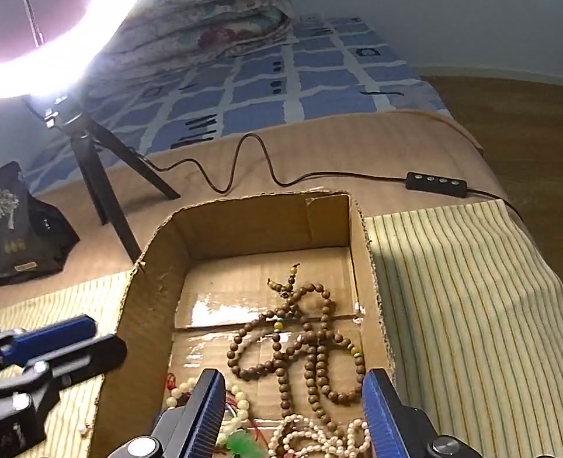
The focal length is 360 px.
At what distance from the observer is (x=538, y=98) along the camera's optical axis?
1235mm

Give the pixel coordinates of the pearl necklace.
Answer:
(331,443)

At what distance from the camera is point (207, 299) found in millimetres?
302

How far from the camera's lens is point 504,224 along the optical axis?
0.305 metres

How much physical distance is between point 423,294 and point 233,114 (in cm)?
50.3

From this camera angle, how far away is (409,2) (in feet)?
4.122

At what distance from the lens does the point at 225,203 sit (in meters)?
0.305

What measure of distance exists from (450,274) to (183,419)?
25.8cm

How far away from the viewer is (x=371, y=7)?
50.83 inches

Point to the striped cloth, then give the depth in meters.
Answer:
(471, 317), 0.242 meters

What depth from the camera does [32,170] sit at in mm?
770

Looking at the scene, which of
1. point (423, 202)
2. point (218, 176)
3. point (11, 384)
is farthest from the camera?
point (218, 176)

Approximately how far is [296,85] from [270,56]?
286mm

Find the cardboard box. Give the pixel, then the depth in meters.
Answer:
(132, 317), 0.248 meters

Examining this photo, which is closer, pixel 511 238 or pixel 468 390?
pixel 468 390

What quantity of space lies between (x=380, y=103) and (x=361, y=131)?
13.1 centimetres

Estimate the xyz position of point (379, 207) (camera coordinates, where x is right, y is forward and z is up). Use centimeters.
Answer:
(10.1, 36.5, 2.4)

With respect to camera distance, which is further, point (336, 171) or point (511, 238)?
point (336, 171)

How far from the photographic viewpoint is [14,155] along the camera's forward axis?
0.768 m

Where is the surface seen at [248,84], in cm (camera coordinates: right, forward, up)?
(-7.6, 77.4, 33.1)
